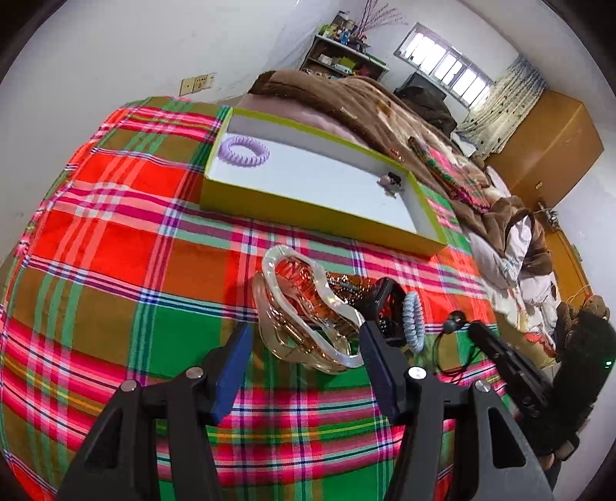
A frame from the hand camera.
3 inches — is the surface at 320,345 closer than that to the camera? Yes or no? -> no
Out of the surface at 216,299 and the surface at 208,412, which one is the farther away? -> the surface at 216,299
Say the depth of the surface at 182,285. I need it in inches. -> ~5.5 inches
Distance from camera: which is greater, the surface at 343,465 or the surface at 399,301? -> the surface at 399,301
